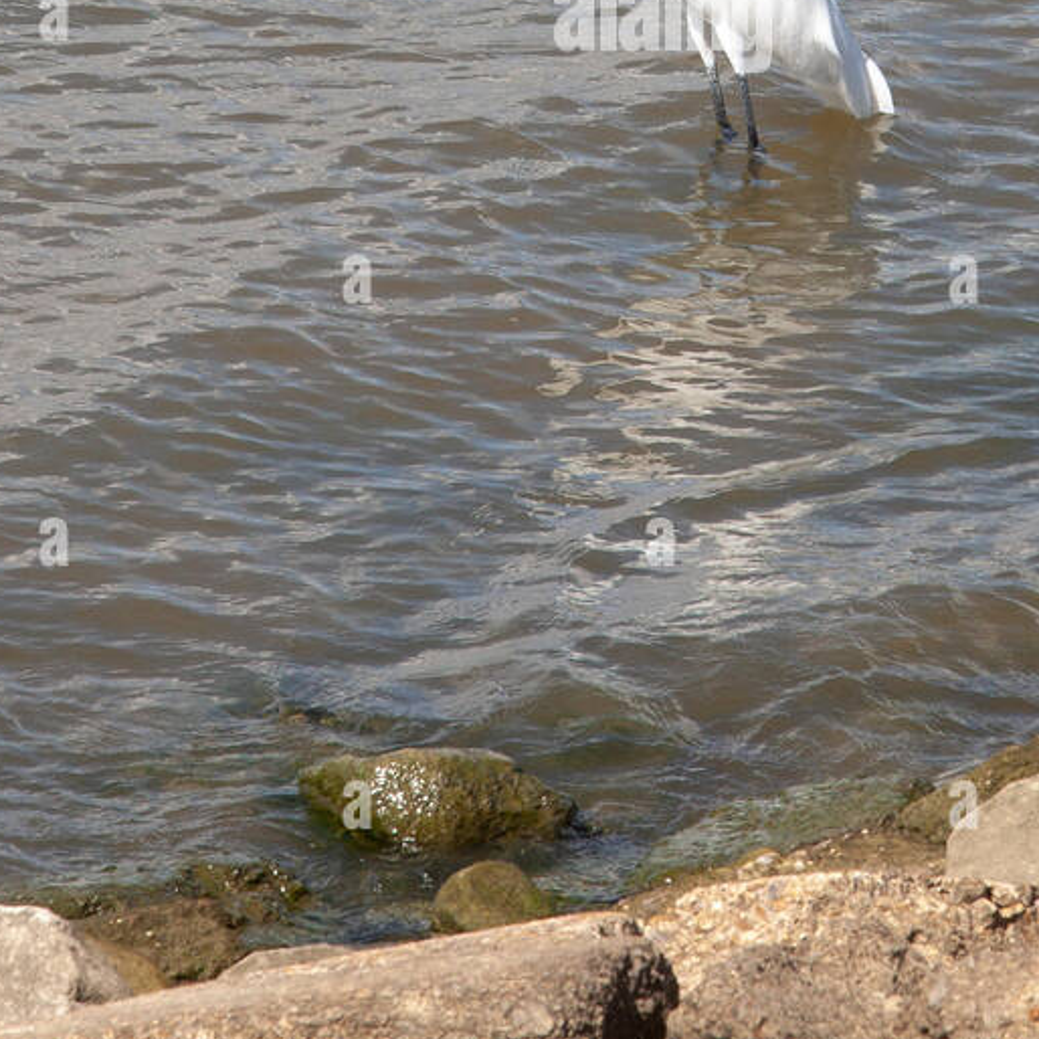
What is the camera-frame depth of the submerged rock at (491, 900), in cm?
593.8
